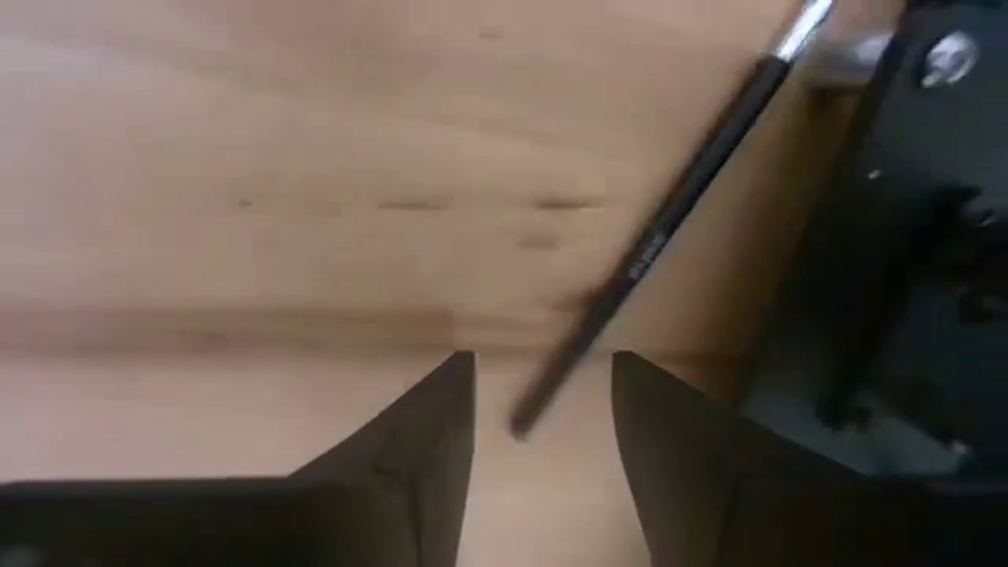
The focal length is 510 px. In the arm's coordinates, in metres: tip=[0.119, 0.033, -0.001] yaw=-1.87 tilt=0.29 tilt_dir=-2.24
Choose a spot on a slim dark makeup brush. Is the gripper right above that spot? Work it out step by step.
Slim dark makeup brush: at (670, 233)
Where the gripper would land: (522, 329)
Offset right in the picture ≈ 0.037 m
Offset up in the picture ≈ 0.021 m
Picture right, in the arm's axes = (cos(yaw), sin(yaw)) = (cos(-1.87), sin(-1.87)) = (-0.295, -0.956)
Picture up, in the arm's axes = (-sin(yaw), cos(yaw)) = (0.956, -0.295)
Move = offset right * picture right + offset up * picture up = 0.037 * (-0.295, -0.956) + 0.021 * (0.956, -0.295) = (0.009, -0.042) m
New position = tip + move = (0.119, 0.033) + (0.009, -0.042) = (0.128, -0.009) m
Distance to move = sqrt(0.009^2 + (-0.042)^2) = 0.043 m
Lined up (within 0.02 m)? 0.043 >= 0.02, so no
